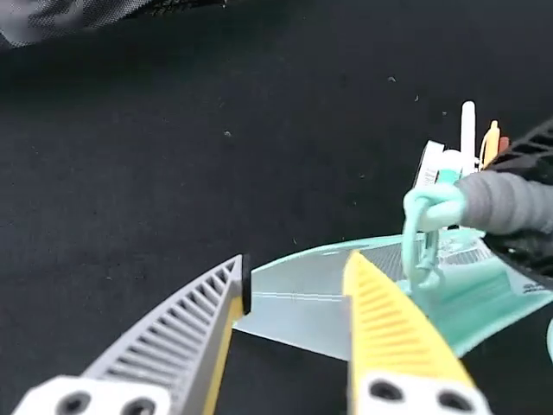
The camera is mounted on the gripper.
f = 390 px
<question>Which has more distance from the camera: the point at x=63, y=261 or the point at x=175, y=21? Answer in a sentence.</question>
<answer>Between the point at x=175, y=21 and the point at x=63, y=261, the one lying at greater depth is the point at x=175, y=21.</answer>
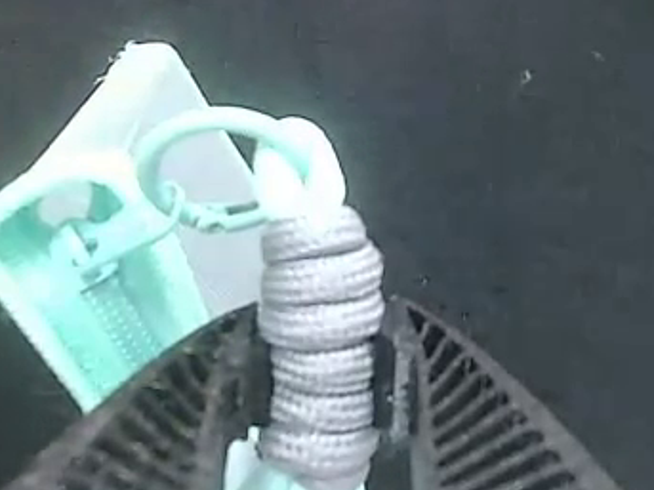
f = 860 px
<question>Which has more distance from the camera: the point at x=513, y=227 or the point at x=166, y=441? Answer in a sentence.</question>
<answer>Between the point at x=166, y=441 and the point at x=513, y=227, the one lying at greater depth is the point at x=513, y=227.</answer>
